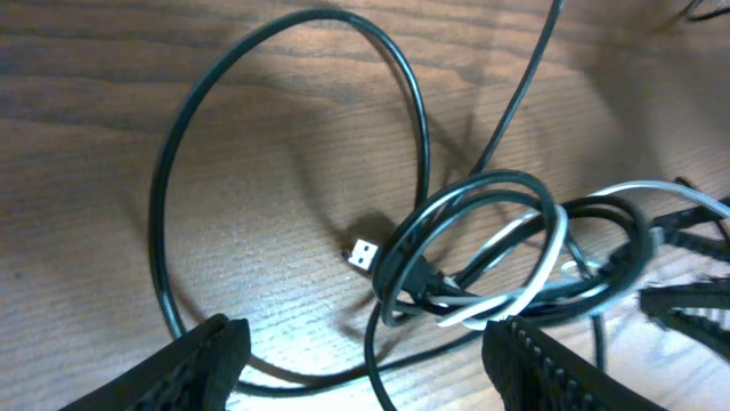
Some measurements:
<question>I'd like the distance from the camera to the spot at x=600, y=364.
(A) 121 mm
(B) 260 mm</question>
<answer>B</answer>
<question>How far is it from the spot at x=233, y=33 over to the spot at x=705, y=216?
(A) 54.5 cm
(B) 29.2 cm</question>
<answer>B</answer>
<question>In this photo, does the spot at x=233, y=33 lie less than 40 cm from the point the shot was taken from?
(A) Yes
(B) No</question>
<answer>A</answer>
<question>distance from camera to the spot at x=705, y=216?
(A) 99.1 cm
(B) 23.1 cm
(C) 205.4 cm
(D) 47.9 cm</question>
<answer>B</answer>
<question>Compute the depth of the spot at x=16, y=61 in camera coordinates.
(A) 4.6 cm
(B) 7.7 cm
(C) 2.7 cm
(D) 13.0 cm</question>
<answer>D</answer>
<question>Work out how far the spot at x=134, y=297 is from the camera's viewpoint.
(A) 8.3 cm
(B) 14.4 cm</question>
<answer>B</answer>
